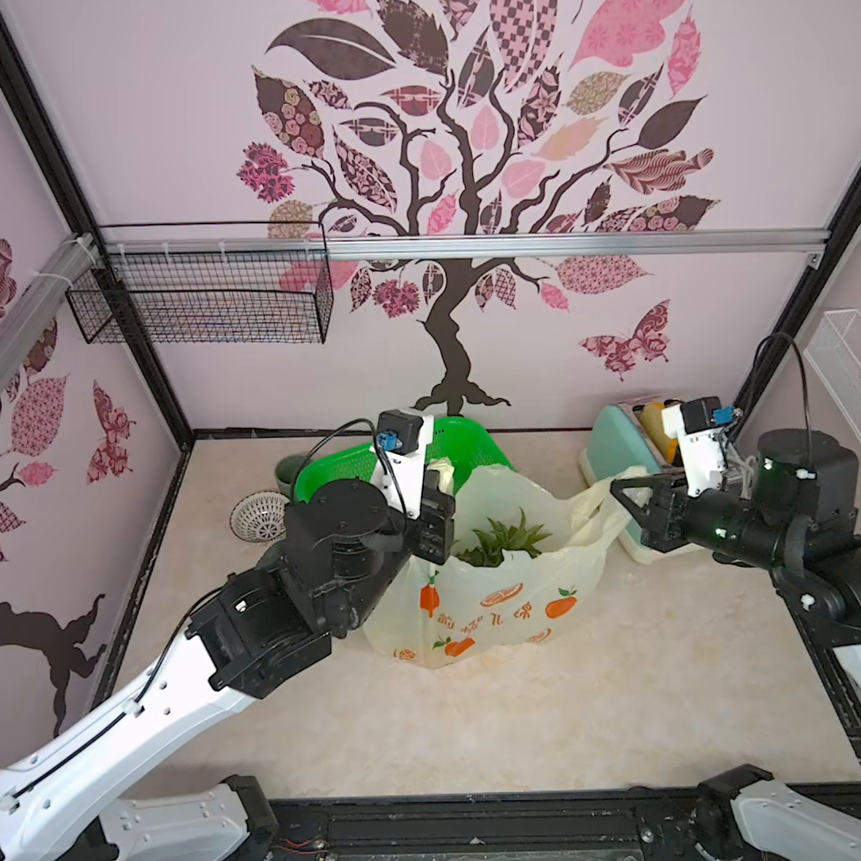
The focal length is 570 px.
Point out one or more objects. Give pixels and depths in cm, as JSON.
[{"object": "small green bowl", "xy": [289, 469], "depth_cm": 107.2}]
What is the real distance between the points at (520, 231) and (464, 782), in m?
0.852
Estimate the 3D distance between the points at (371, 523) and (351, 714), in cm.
58.0
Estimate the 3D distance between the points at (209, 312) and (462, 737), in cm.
78.5
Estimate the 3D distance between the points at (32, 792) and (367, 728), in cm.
52.7
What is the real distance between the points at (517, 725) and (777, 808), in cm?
34.9
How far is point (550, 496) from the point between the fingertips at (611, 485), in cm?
12.5
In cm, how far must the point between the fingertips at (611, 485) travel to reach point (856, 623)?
26.8
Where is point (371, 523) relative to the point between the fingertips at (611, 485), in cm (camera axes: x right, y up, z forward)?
-24.4, -2.6, -24.3
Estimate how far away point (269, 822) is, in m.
0.658
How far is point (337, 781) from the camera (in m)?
0.807
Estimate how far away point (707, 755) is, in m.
0.823
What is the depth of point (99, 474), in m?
0.978
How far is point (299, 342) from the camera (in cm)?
88.8
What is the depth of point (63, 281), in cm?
82.0
